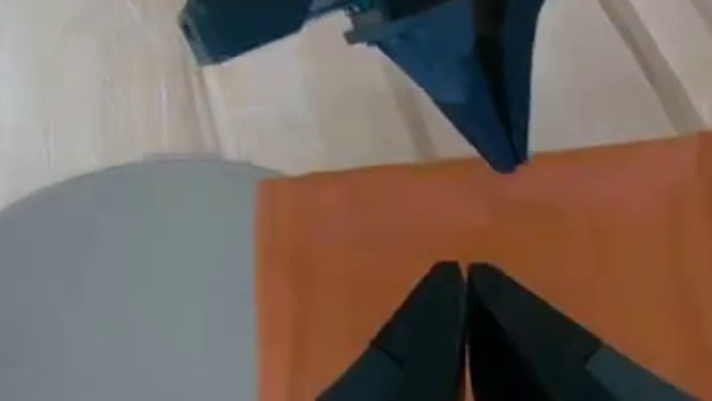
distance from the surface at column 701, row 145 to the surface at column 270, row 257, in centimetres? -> 20.4
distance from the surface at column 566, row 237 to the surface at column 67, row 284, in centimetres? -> 24.8
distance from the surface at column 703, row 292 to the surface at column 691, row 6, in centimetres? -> 14.7
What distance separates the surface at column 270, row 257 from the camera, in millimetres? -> 301
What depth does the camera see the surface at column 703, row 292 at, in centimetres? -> 26.1
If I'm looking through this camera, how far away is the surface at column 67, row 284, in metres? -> 0.336
